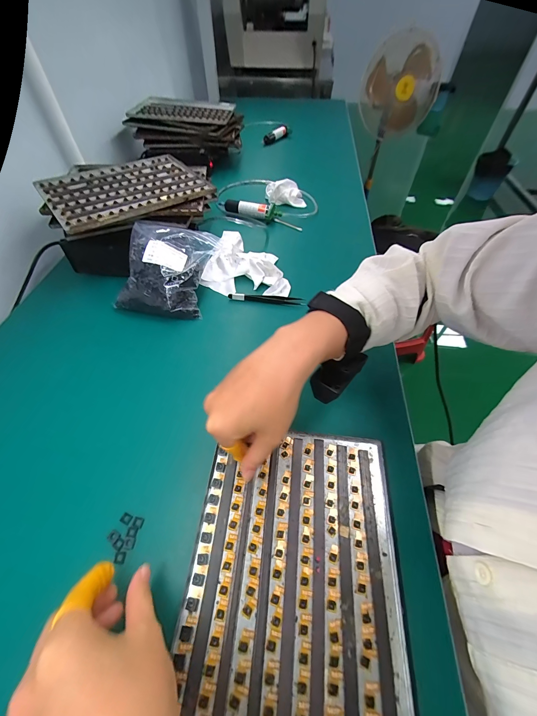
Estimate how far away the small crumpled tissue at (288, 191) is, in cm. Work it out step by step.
Opposite edges: (265, 196), (305, 201)
Real size across the view ≈ 9.5 cm
Apparent size = sqrt((305 - 265)^2 + (201 - 196)^2) = 40 px
Focal length ≈ 290 px
Depth = focal length * real size / apparent size = 290 * 9.5 / 40 = 68.9 cm
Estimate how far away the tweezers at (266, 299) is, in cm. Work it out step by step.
Opposite edges: (228, 296), (304, 302)
Real size across the view ≈ 12.5 cm
Apparent size = sqrt((304 - 228)^2 + (302 - 296)^2) = 76 px
Depth = focal length * real size / apparent size = 290 * 12.5 / 76 = 47.7 cm
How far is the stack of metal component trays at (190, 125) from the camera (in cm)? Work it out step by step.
Opposite edges: (122, 122), (243, 126)
Real size across the view ≈ 32.9 cm
Apparent size = sqrt((243 - 122)^2 + (126 - 122)^2) = 121 px
Depth = focal length * real size / apparent size = 290 * 32.9 / 121 = 78.9 cm
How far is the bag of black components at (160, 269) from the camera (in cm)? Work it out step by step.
Opposite edges: (177, 225), (157, 315)
Real size across the view ≈ 14.7 cm
Apparent size = sqrt((177 - 157)^2 + (315 - 225)^2) = 92 px
Depth = focal length * real size / apparent size = 290 * 14.7 / 92 = 46.3 cm
